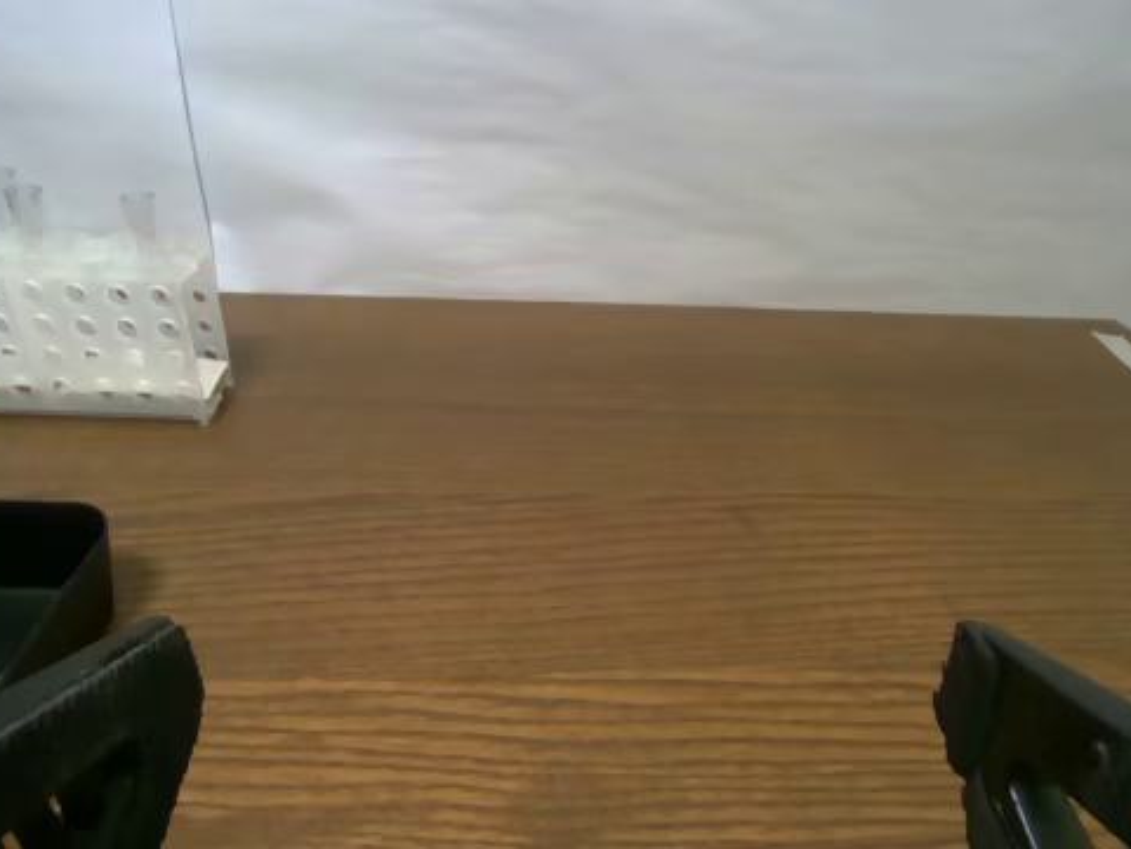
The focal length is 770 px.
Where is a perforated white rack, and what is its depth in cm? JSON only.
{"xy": [64, 326], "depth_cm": 42.4}
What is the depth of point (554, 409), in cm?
49.6
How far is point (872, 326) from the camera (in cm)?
64.1
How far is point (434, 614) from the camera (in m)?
0.340
